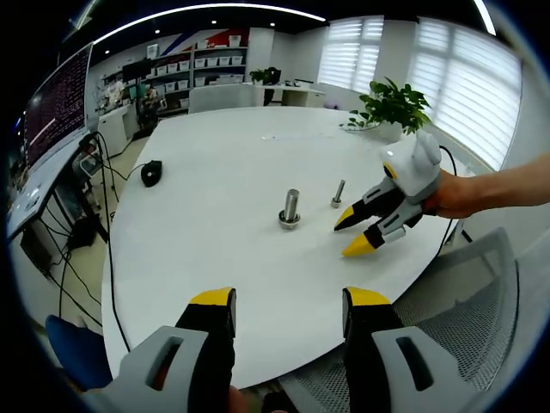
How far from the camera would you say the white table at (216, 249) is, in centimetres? The depth is 25.9 cm.
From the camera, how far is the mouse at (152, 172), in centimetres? Maybe 34.5 cm.
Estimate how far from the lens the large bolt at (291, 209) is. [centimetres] It's about 28.3 cm away.
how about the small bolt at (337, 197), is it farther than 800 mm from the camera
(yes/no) no
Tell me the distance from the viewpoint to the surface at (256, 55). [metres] 2.985 m.
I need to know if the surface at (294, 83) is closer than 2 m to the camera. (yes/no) no
